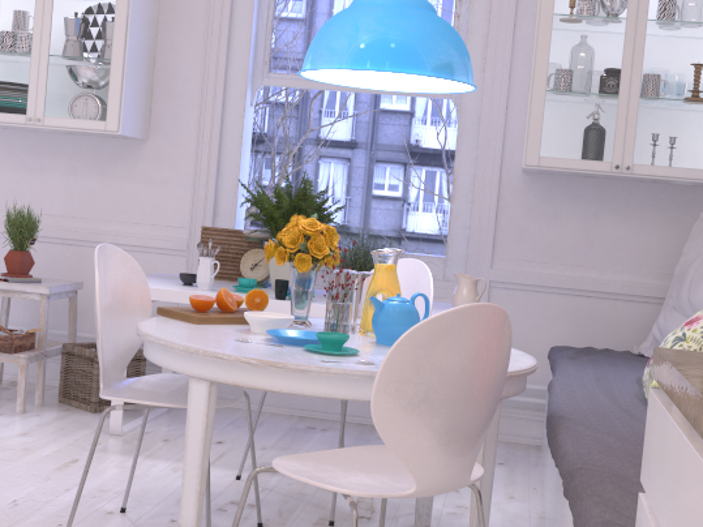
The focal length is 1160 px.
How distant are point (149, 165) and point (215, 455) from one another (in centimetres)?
171

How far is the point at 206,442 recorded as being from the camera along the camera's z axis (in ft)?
9.50

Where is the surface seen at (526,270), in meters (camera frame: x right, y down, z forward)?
(0.80, 0.03, 5.33)

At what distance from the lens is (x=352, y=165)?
880 centimetres

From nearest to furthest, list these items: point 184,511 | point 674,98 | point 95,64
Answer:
1. point 184,511
2. point 674,98
3. point 95,64

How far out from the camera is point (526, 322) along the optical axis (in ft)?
17.5

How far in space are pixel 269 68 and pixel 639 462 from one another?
11.2ft

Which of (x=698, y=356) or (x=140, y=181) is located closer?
(x=698, y=356)

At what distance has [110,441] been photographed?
455cm

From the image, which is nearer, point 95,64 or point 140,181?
point 95,64

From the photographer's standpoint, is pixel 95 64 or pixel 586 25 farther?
pixel 95 64

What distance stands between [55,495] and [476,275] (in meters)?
2.35

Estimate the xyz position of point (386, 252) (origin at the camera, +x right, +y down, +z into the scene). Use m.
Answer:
(0.10, -0.03, 3.45)

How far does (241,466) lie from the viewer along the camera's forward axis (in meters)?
4.13

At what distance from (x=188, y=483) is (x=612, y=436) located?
1.09m

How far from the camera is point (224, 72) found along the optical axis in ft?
18.1

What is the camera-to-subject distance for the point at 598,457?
2.73m

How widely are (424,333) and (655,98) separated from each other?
289 cm

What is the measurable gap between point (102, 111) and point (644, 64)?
93.6 inches

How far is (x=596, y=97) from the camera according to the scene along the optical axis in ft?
16.0

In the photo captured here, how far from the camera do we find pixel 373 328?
3301mm

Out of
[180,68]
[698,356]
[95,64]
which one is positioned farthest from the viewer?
[180,68]

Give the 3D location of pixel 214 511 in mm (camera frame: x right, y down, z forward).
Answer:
(-438, 794, 3697)
